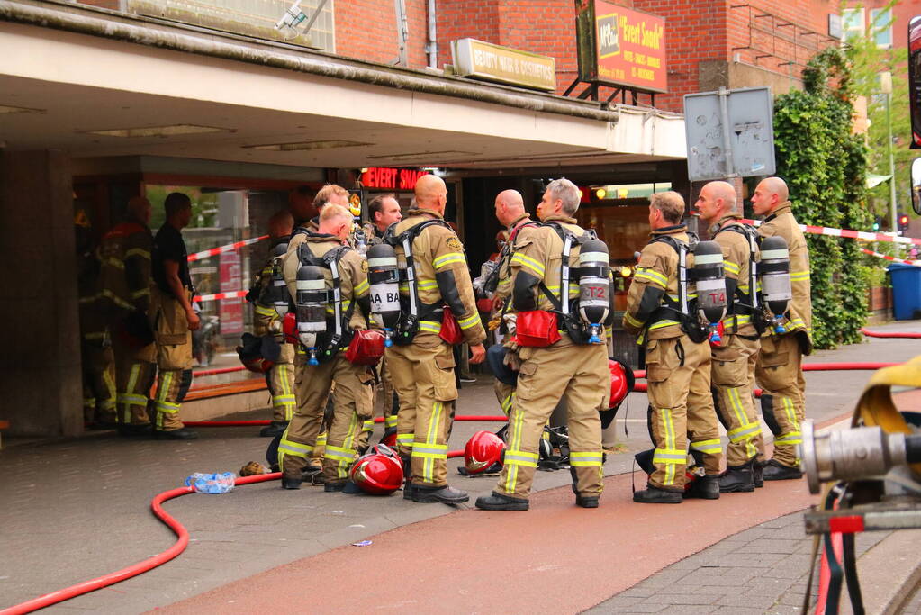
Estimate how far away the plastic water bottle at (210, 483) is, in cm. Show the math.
Edge pixels: (185, 484), (235, 482)
Physical span ~ 34.8 cm
Span in pixels = sqrt((235 - 185)**2 + (484 - 482)**2) = 50 px
Focal length ~ 1270 px
Distance = focal length * physical span / span in pixels = 1270 * 34.8 / 50 = 883.9 cm
